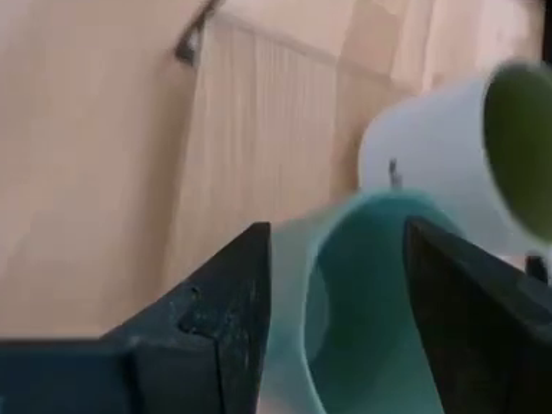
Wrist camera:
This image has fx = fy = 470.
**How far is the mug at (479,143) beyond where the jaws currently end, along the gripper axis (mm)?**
100

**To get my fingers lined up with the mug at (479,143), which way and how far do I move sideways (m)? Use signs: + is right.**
+0.08

